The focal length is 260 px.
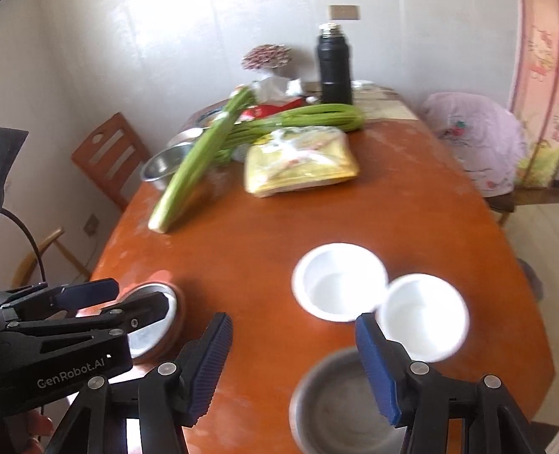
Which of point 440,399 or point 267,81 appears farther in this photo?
point 267,81

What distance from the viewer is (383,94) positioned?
2.746ft

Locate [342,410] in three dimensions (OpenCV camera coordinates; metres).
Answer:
(0.068, 0.204, 0.231)

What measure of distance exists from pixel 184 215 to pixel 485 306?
57.6 cm

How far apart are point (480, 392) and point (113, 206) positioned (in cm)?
165.2

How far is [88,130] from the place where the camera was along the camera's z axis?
3.707 feet

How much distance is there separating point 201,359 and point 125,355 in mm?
43

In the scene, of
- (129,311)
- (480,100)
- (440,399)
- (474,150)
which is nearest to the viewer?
(440,399)

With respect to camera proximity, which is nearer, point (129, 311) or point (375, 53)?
point (129, 311)

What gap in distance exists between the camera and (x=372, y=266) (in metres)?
0.304

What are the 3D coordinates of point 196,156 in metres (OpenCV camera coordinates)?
(-0.174, -0.150, 0.513)

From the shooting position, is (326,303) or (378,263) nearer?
(378,263)

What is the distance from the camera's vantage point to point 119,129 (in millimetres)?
1085

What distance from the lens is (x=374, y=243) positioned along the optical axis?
0.388 m

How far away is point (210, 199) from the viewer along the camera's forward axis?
548 millimetres

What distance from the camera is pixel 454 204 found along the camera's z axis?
1.353ft

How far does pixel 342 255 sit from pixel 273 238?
0.455 feet

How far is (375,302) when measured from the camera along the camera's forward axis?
265mm

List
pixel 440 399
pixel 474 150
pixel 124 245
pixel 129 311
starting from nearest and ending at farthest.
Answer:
1. pixel 440 399
2. pixel 129 311
3. pixel 124 245
4. pixel 474 150

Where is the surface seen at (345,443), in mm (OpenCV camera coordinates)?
(68, 234, 201)

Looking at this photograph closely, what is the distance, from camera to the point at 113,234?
55.0 centimetres

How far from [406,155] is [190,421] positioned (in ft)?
2.051

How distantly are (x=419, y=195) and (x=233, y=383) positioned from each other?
448 mm
